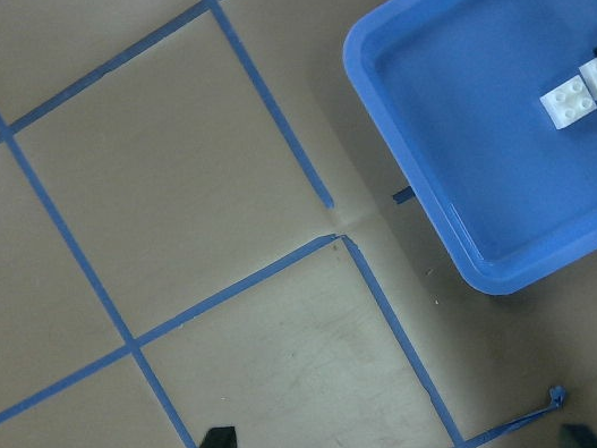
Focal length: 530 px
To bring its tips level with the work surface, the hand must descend 34cm.
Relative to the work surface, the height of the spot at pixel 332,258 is 0cm.
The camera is 49cm above the work surface.
